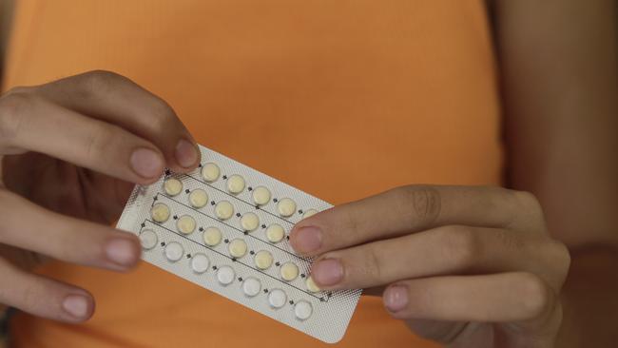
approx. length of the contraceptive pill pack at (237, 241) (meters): 0.094
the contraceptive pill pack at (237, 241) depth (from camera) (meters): 0.349
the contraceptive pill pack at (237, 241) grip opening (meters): 0.057
